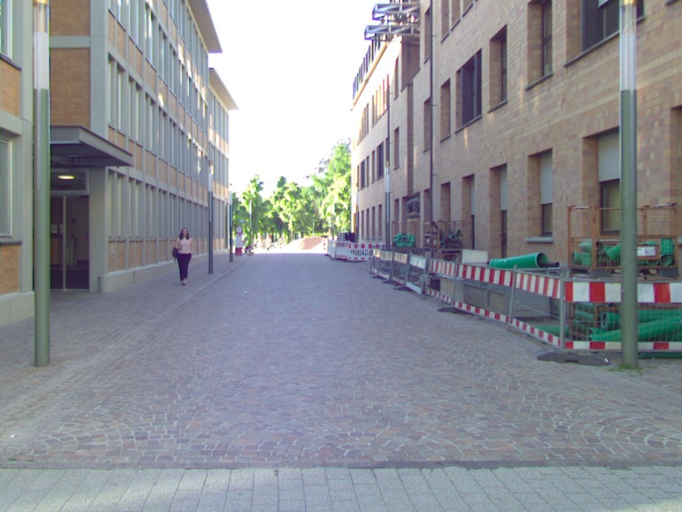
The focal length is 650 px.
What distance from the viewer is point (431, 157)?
1041 inches

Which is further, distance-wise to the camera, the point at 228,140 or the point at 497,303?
the point at 228,140

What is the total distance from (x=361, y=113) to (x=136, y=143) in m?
31.5

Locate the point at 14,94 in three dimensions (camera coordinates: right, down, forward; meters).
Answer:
(-6.04, -2.89, 11.31)

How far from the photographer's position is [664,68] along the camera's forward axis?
430 inches

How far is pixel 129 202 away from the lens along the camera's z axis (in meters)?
20.6

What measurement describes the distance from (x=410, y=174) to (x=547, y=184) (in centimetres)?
1626

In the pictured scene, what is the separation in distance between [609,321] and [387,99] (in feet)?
103

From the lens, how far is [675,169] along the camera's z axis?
10.8 meters

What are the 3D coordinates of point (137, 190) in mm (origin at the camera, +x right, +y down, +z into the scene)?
(-7101, -2211, 21866)

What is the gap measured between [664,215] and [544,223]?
19.0 feet

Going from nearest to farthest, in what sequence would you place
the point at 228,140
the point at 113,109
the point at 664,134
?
the point at 664,134
the point at 113,109
the point at 228,140

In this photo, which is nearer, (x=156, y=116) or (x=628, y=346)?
(x=628, y=346)

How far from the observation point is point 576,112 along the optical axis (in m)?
14.1

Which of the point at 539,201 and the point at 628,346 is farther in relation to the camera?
the point at 539,201

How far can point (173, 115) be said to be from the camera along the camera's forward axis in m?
28.6

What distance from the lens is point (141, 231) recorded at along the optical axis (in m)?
21.9

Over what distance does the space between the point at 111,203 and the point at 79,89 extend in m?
3.27

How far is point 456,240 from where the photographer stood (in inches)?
822

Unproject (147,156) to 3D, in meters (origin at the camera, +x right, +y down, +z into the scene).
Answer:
(-7.08, -3.52, 22.87)

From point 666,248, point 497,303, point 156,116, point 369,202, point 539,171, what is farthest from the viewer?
point 369,202

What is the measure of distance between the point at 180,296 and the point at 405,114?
759 inches

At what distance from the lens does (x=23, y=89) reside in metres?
11.6
